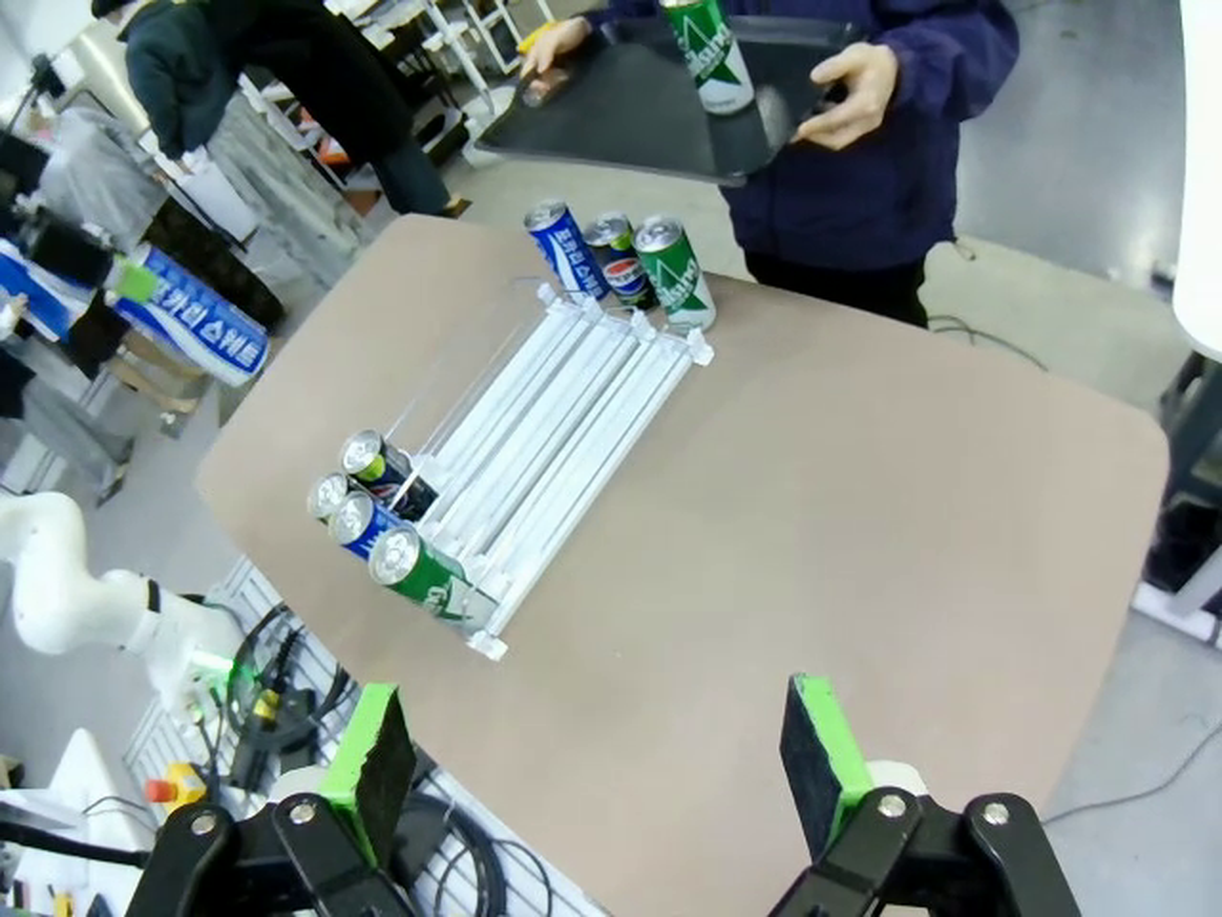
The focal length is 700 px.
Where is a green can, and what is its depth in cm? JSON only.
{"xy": [405, 564], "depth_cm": 54.5}
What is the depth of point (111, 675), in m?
2.290
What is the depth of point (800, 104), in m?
0.531
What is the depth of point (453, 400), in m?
0.831
